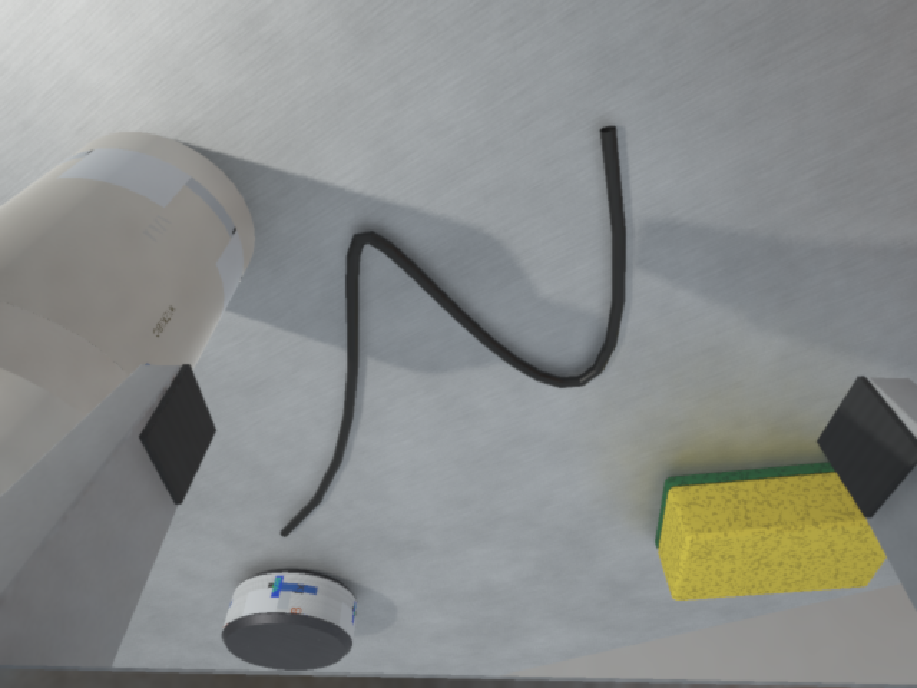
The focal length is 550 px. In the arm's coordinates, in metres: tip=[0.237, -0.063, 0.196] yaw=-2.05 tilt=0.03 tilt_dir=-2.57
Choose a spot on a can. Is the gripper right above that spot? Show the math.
Can: pixel (290, 619)
Where the gripper would land: (485, 149)
Offset right in the image ≈ -0.112 m
Offset up in the image ≈ -0.279 m
Image right, in the arm's axes = (cos(yaw), sin(yaw)) = (cos(-2.05), sin(-2.05)) = (-0.461, -0.887)
Image up, in the arm's axes = (-sin(yaw), cos(yaw)) = (0.887, -0.461)
Move = offset right · image right + offset up · image up = -0.112 · (-0.461, -0.887) + (-0.279) · (0.887, -0.461) = (-0.196, 0.228) m
Goal = tip + move = (0.237, -0.063) + (-0.196, 0.228) = (0.041, 0.165) m
Distance to move = √((-0.196)² + 0.228²) = 0.301 m
Lined up (within 0.02 m)? 0.301 ≥ 0.02, so no
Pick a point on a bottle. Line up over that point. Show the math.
Bottle: pixel (109, 280)
Where the gripper would land: (485, 149)
Offset right in the image ≈ -0.093 m
Offset up in the image ≈ -0.005 m
Image right, in the arm's axes = (cos(yaw), sin(yaw)) = (cos(-2.05), sin(-2.05)) = (-0.461, -0.887)
Image up, in the arm's axes = (-sin(yaw), cos(yaw)) = (0.887, -0.461)
Move = offset right · image right + offset up · image up = -0.093 · (-0.461, -0.887) + (-0.005) · (0.887, -0.461) = (0.038, 0.085) m
Goal = tip + move = (0.237, -0.063) + (0.038, 0.085) = (0.275, 0.022) m
Distance to move = √(0.038² + 0.085²) = 0.093 m
Lined up already (within 0.02 m)? 0.093 ≥ 0.02, so no
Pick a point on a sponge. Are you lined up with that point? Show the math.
Sponge: pixel (762, 533)
Where the gripper would land: (485, 149)
Offset right in the image ≈ 0.142 m
Offset up in the image ≈ -0.178 m
Image right, in the arm's axes = (cos(yaw), sin(yaw)) = (cos(-2.05), sin(-2.05)) = (-0.461, -0.887)
Image up, in the arm's axes = (-sin(yaw), cos(yaw)) = (0.887, -0.461)
Move = offset right · image right + offset up · image up = 0.142 · (-0.461, -0.887) + (-0.178) · (0.887, -0.461) = (-0.223, -0.044) m
Goal = tip + move = (0.237, -0.063) + (-0.223, -0.044) = (0.014, -0.107) m
Distance to move = √((-0.223)² + (-0.044)²) = 0.227 m
Lined up (within 0.02 m)? 0.227 ≥ 0.02, so no
